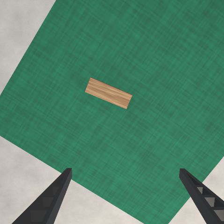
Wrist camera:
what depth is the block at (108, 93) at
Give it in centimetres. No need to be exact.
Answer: 32 centimeters.
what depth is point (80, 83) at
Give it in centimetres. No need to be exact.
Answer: 33 centimeters.
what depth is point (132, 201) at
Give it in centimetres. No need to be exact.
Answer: 37 centimeters.
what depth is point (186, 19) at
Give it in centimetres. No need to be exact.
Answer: 31 centimeters.
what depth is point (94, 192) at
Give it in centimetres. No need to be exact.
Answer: 37 centimeters.
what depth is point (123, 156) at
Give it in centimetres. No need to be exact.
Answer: 35 centimeters.
